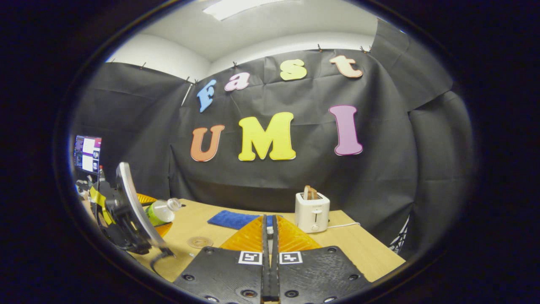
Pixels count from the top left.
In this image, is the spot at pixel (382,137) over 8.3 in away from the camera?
yes

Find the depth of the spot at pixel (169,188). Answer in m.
1.019

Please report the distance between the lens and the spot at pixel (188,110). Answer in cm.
106.6

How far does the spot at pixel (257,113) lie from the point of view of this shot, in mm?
790

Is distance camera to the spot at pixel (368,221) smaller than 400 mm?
no

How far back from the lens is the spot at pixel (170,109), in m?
0.995

